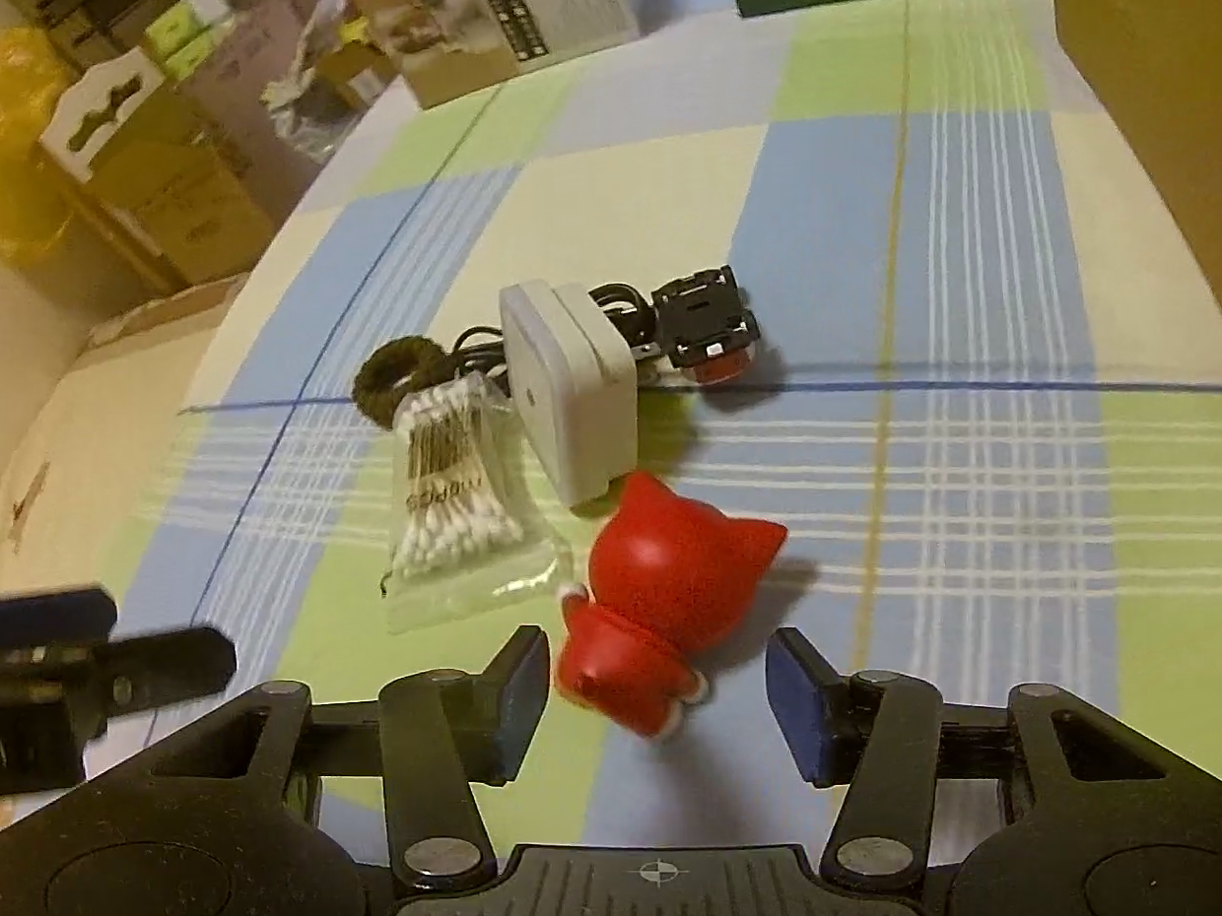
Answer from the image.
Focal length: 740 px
Question: Roughly how far is the red cat-eared figurine at (678,570) from the cardboard box at (1209,73) in the actual scene (millimetres)?
Answer: 241 mm

Question: How wide is the red cat-eared figurine at (678,570), so I know how far to open the claw (millimetres)?
Answer: 42 mm

Question: Need depth of the red cat-eared figurine at (678,570) from the camera. Use millimetres.
Answer: 191 mm

Question: Actual length of the red cat-eared figurine at (678,570), please. Use millimetres.
Answer: 63 mm

Question: How much distance separates the camera from the cardboard box at (1209,73) (millimetres)?
Answer: 167 mm

